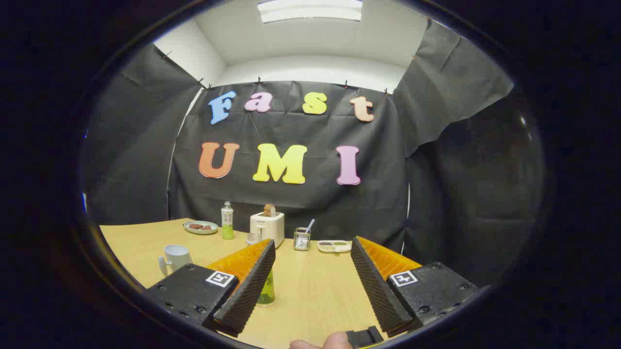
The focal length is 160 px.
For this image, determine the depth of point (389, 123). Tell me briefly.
It's about 101.2 cm away.
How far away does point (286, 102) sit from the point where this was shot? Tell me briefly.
The depth is 109.5 cm.
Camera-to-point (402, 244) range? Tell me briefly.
Somewhere near 81.6 cm.
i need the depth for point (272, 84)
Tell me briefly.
Somewhere near 112.8 cm.
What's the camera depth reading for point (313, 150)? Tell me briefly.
101.5 cm or so.
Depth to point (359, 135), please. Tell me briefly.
About 101.0 cm from the camera.
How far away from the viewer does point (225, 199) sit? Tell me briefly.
89.1 cm.
